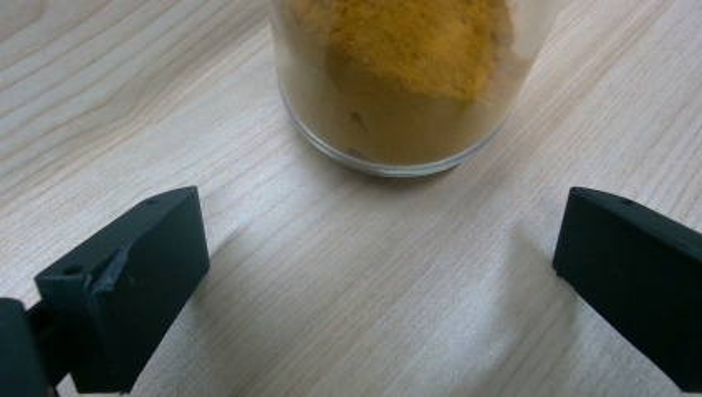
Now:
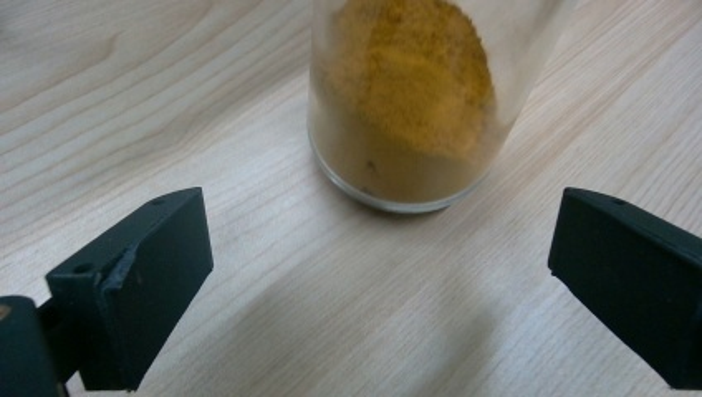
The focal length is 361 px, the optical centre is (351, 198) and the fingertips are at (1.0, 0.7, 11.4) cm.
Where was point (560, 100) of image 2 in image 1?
[585, 29]
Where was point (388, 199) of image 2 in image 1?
[382, 161]
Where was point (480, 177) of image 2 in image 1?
[496, 126]
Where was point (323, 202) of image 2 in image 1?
[306, 172]
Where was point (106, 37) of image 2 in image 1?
out of view
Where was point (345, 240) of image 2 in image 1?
[334, 216]
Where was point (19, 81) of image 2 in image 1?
out of view
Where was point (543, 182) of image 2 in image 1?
[571, 129]
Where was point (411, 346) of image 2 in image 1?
[421, 339]
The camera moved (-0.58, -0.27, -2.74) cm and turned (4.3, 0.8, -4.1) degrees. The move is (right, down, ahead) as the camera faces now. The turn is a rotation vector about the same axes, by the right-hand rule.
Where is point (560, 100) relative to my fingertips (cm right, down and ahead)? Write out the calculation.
Same point in image 1: (585, 29)
Lens distortion: small
Without the rotation = (585, 29) rotated by (-4.3, -0.8, 4.1) degrees = (581, 78)
Disparity in y = 78 - 100 = -22 px
Pixels from centre = 78 - 198 = -120 px
Depth = (focal length * move down - pixels from centre * move ahead) / disparity = (361 * (-0.27) - (-120) * (-2.74)) / (-22) = (-97.47 - 328.8) / (-22) = -426.27 / (-22) = 19.4 cm
Right of the camera ~ 11.4 cm
Down from the camera ~ -5.4 cm
From the fingertips = (right, down, depth) - fingertips = (11.4, -5.4, 19.4) - (1.0, 0.7, 11.4) = (10.4, -6.1, 8.0) cm
Is that point where the fingertips would close? no
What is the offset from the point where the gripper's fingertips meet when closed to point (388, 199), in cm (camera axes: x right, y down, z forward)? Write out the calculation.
Same point in image 1: (382, 161)
Lens distortion: small, but the parallax is too slight for a reliable depth
Depth by eye ~ 15.0 cm
Right of the camera = (x - centre x) * depth / focal length = (388 - 351) * 15.0 / 361 = 1.5 cm
Down from the camera = (y - centre y) * depth / focal length = (199 - 198) * 15.0 / 361 = 0.0 cm
From the fingertips = (right, down, depth) - fingertips = (1.5, 0.0, 15.0) - (1.0, 0.7, 11.4) = (0.5, -0.7, 3.6) cm
Is that point where the fingertips would close? no
